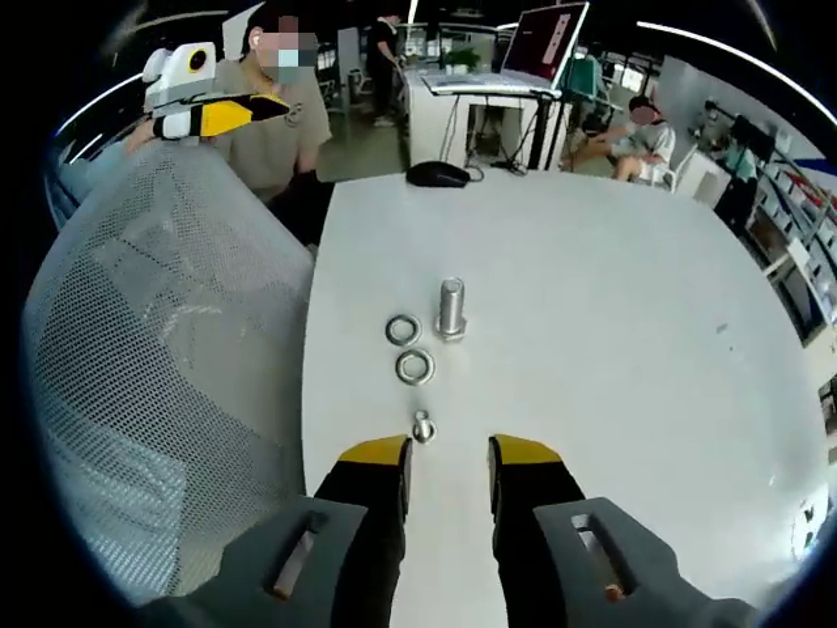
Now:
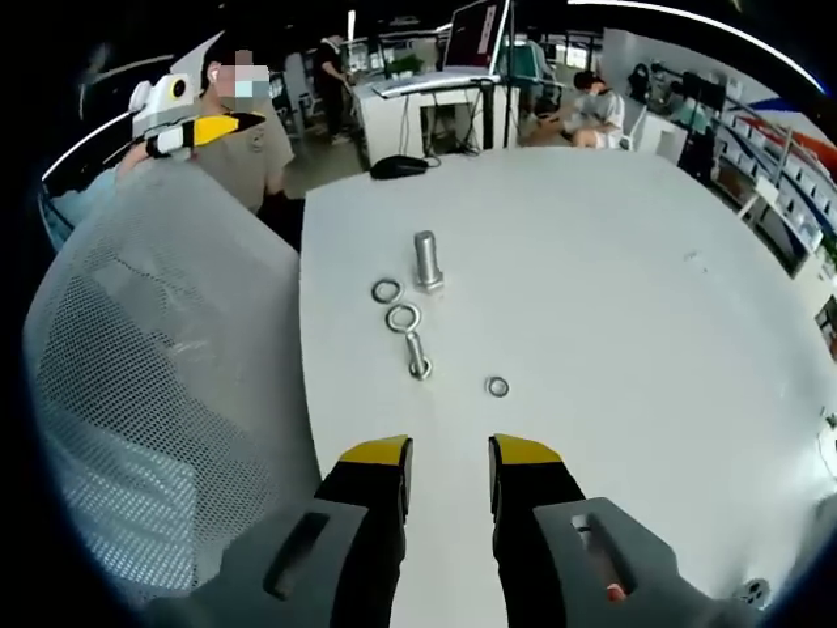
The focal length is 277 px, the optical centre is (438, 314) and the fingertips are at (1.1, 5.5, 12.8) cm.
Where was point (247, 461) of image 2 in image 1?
[240, 462]
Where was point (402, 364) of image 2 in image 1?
[407, 417]
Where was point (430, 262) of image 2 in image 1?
[455, 313]
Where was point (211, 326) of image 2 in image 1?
[214, 328]
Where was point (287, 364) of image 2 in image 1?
[285, 384]
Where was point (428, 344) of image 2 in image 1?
[437, 402]
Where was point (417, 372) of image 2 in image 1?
[421, 434]
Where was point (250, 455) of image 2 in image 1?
[243, 457]
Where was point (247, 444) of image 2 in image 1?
[240, 445]
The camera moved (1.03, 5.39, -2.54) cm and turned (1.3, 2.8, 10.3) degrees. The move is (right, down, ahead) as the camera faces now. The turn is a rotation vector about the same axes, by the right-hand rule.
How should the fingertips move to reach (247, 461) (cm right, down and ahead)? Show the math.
Match in image 1: (240, 462)
Lens distortion: too large to triangulate
Depth ≈ 16.4 cm
Right of the camera ≈ -15.7 cm
Down from the camera ≈ 12.2 cm
From the fingertips = (right, down, depth) - fingertips = (-15.7, 12.2, 16.4) - (1.1, 5.5, 12.8) = (-16.8, 6.7, 3.6) cm
Between the fingers? no
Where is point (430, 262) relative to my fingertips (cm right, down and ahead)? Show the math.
Match in image 1: (455, 313)
Lens distortion: small
With the camera's turn undone = (455, 313) rotated by (-1.3, -2.8, -10.3) degrees = (442, 317)
Shift in y = 317 - 262 = 55 px
Pixels from centre = 317 - 314 = 3 px
Depth = (focal length × move down - pixels from centre × move ahead) / shift = (277 × 5.39 - 3 × (-2.54)) / 55 = (1493.03 - (-7.62)) / 55 = 1500.65 / 55 = 27.3 cm
Right of the camera = (x - centre x) × depth / focal length = (430 - 438) × 27.3 / 277 = -0.8 cm
Down from the camera = (y - centre y) × depth / focal length = (262 - 314) × 27.3 / 277 = -5.1 cm
From the fingertips = (right, down, depth) - fingertips = (-0.8, -5.1, 27.3) - (1.1, 5.5, 12.8) = (-1.9, -10.6, 14.5) cm
Between the fingers? no
